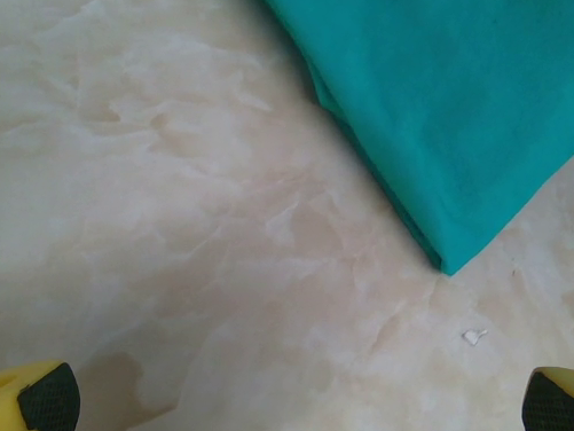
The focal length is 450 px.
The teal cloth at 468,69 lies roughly 171 mm from the fingertips.
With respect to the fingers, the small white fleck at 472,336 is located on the right.
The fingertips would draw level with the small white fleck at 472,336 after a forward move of 94 mm.
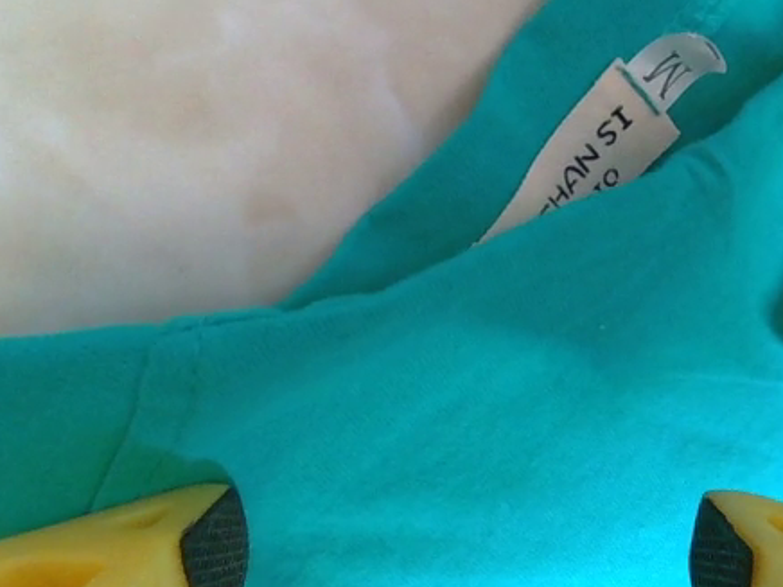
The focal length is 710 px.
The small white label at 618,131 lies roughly 57 mm from the fingertips.
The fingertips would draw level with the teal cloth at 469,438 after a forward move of 10 mm.
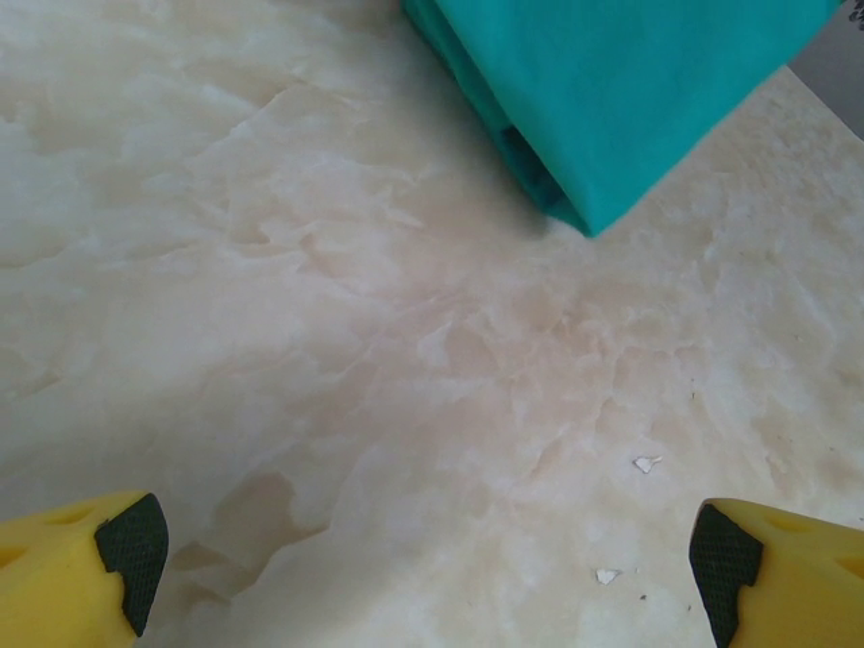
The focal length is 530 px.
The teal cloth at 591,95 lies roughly 194 mm from the fingertips.
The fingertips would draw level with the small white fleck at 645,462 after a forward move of 107 mm.
